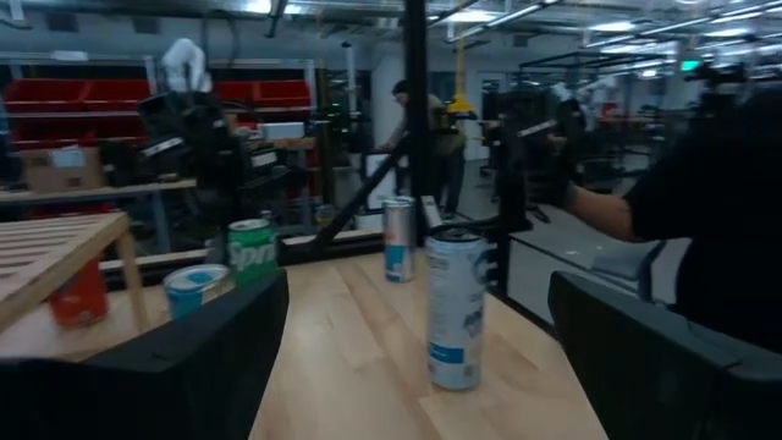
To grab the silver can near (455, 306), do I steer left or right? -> right
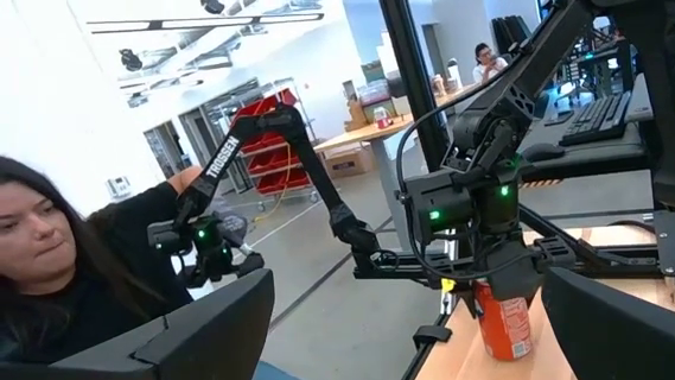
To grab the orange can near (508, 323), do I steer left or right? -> right
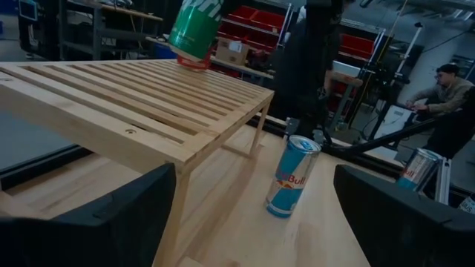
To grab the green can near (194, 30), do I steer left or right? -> left
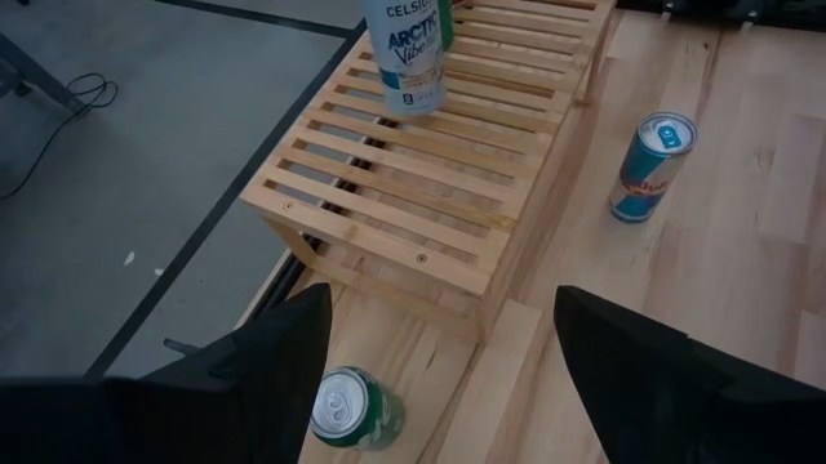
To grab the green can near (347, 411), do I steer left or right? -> left
